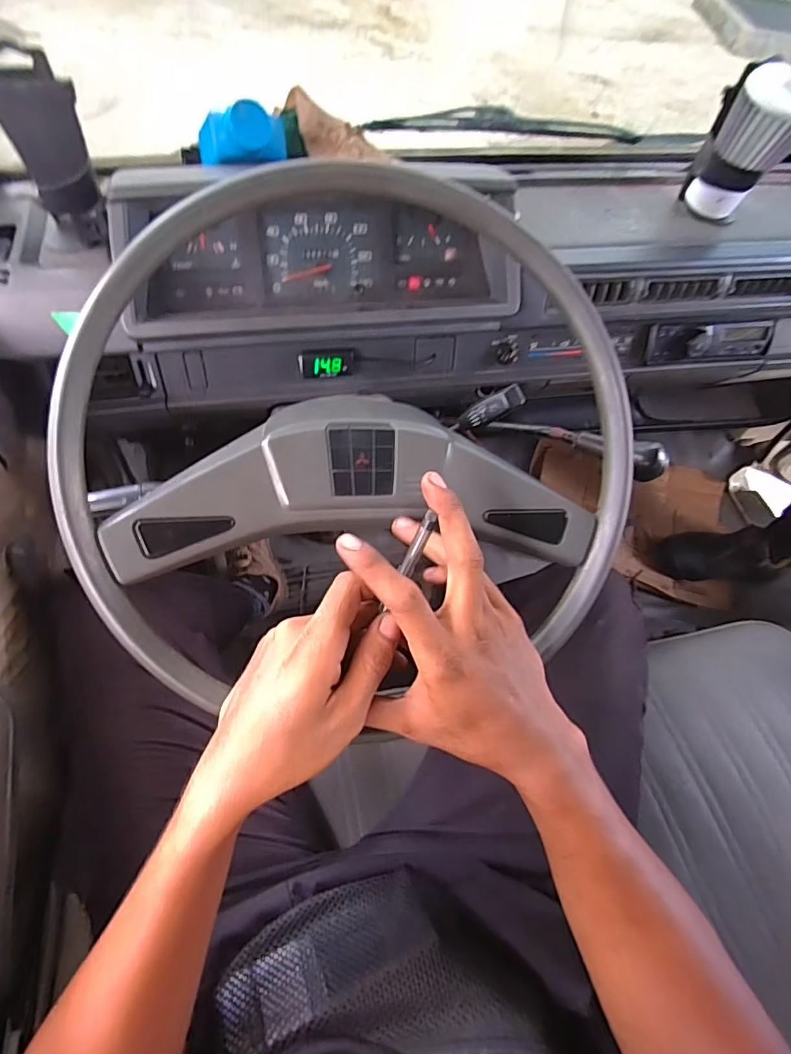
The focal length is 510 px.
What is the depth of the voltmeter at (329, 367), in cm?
58.9
